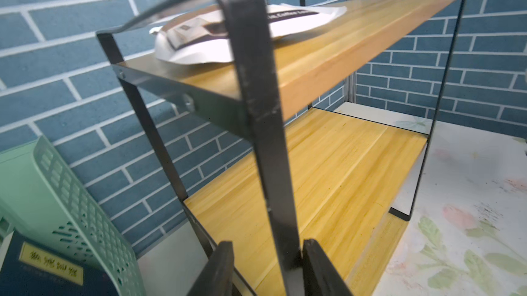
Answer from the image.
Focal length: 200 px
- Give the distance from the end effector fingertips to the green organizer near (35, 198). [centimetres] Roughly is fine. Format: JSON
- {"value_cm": 38}
